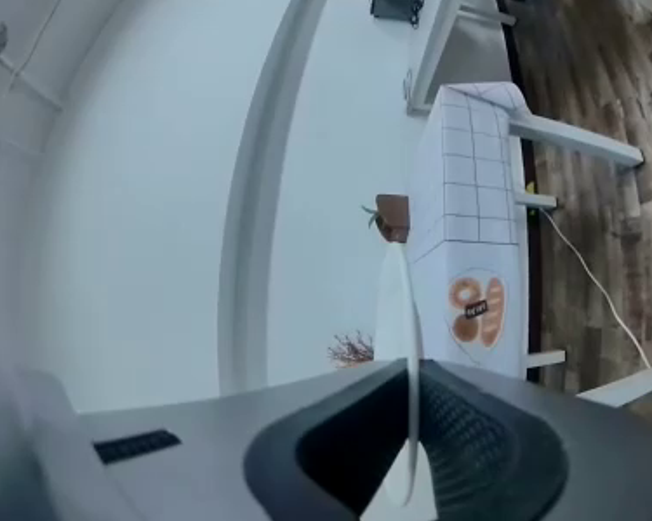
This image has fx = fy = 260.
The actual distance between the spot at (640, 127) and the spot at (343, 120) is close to 1.197 m.
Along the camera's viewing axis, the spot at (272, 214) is 1.134 m out.
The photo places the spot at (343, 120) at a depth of 1.117 m.
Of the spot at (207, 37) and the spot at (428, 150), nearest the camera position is the spot at (428, 150).
